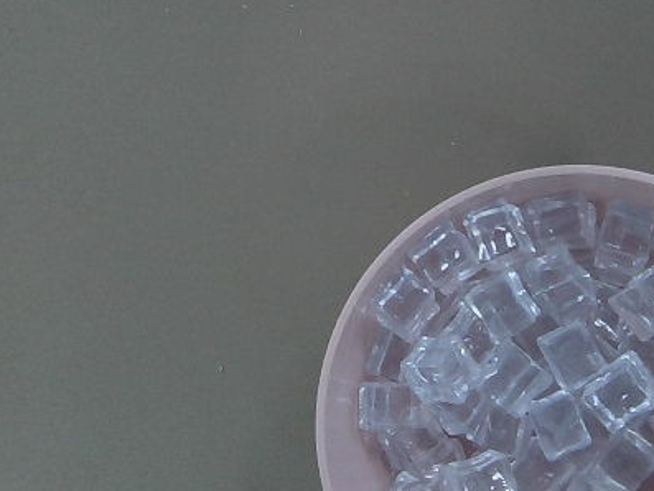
Question: Planning a pinch grasp on the ice located at <623, 391>: how wide is it? Reply in plain English.
Answer: Looks like 2.9 centimeters.

